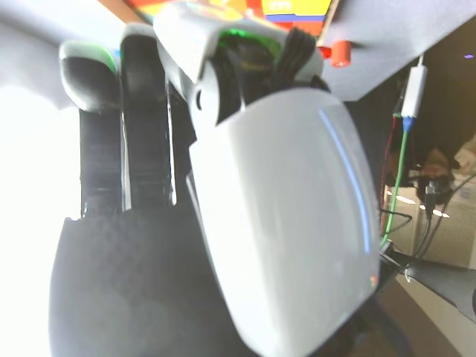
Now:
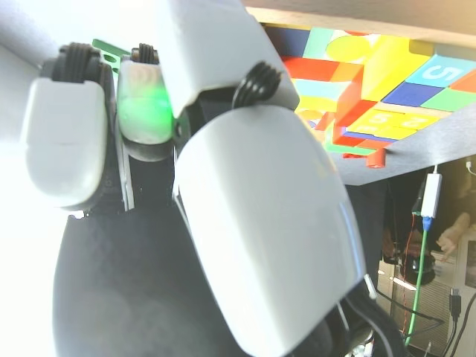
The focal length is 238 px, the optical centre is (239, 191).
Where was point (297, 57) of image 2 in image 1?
out of view
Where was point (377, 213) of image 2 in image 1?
[386, 132]
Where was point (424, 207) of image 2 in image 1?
[405, 107]
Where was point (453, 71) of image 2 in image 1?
out of view
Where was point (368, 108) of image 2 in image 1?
out of view
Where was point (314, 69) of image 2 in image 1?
out of view
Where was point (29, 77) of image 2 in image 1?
out of view
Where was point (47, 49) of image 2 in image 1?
out of view
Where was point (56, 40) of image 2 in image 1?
out of view
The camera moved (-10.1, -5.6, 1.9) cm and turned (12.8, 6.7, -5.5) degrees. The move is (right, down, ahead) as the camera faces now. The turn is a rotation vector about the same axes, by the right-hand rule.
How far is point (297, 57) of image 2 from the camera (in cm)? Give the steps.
In image 1: out of view, so can't triangulate
Estimated depth ≈ 18.3 cm
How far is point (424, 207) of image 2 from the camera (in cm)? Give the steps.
In image 1: (405, 107)
Lens distortion: too large to triangulate
Estimated depth ≈ 43.1 cm
